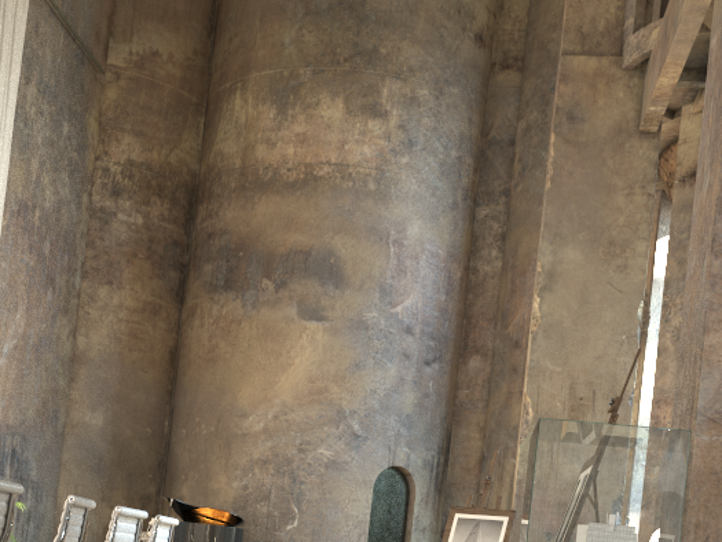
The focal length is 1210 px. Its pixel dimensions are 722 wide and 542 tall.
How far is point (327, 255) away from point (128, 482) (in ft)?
17.1

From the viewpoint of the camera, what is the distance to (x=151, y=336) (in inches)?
843

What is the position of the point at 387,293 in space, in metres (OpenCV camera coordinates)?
(0.42, 0.38, 20.35)

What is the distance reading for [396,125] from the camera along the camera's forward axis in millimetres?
20960

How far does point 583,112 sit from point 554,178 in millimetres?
747

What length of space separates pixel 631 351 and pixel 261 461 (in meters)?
8.19

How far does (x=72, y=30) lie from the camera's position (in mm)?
19650

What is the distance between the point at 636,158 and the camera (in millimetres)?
13460

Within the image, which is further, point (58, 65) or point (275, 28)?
point (275, 28)

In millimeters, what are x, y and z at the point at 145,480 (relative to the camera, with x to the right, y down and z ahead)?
(-3794, 3632, 20961)

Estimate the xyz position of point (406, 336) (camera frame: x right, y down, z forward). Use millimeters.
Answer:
(751, 1081, 20411)

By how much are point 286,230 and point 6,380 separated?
5.40 m

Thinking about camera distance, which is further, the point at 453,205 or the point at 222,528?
the point at 453,205

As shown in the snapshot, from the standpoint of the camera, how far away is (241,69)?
21.8 metres

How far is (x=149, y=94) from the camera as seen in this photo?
21978 mm

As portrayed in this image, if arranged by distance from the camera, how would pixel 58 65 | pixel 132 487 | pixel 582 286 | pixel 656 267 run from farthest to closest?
pixel 132 487 → pixel 58 65 → pixel 656 267 → pixel 582 286

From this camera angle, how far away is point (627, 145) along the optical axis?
44.3 feet

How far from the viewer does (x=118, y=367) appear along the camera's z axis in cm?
2083

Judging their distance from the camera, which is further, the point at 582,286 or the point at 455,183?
the point at 455,183

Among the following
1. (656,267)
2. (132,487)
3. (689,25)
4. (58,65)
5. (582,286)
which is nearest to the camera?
(689,25)

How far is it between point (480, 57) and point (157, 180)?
5967 millimetres

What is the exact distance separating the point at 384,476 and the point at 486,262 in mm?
4376

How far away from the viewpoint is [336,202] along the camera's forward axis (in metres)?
20.5
